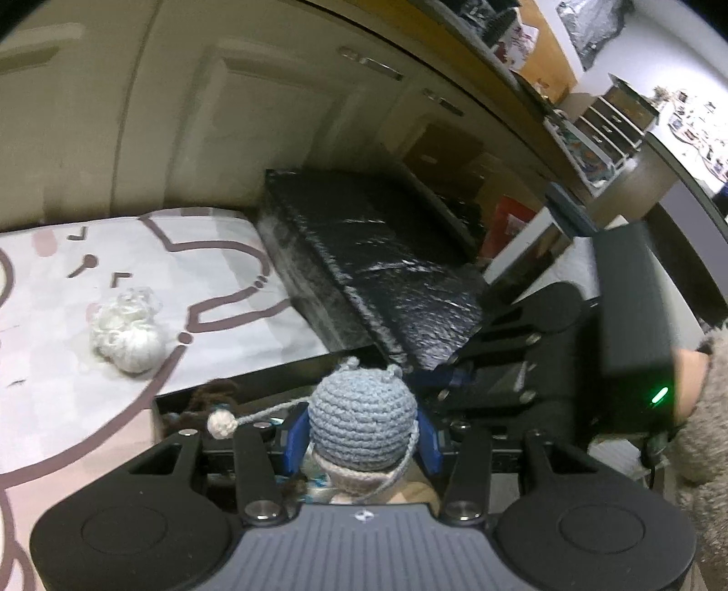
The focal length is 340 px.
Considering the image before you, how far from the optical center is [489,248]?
0.50 metres

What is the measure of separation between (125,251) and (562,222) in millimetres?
566

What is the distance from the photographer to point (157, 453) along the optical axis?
78 millimetres

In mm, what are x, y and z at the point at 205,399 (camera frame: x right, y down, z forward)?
(-87, 38, 170)

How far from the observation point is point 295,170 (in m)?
0.41

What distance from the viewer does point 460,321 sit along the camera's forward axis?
372 mm

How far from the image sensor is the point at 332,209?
38.8 centimetres

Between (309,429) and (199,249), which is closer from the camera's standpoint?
(309,429)

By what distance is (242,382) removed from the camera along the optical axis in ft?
0.74

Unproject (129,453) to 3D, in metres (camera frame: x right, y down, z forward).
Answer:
(-0.170, 0.090, 0.193)

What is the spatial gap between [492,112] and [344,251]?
45.4cm

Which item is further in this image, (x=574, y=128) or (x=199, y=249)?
(x=574, y=128)

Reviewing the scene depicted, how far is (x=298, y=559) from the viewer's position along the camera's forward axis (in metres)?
0.05

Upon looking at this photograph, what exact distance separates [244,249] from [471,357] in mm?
301

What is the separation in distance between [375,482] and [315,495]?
0.11 metres

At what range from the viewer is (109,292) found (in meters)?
0.26

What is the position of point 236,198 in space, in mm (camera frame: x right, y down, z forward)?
(-174, -182, 419)

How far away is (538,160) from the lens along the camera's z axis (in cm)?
75.7

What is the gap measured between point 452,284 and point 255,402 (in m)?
0.28

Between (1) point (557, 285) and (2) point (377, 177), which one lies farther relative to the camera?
(2) point (377, 177)

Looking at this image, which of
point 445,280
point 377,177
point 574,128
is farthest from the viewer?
point 574,128

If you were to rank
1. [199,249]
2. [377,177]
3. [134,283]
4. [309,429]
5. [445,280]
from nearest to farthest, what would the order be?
[309,429] < [134,283] < [199,249] < [445,280] < [377,177]

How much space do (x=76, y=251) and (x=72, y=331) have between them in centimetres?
10.4
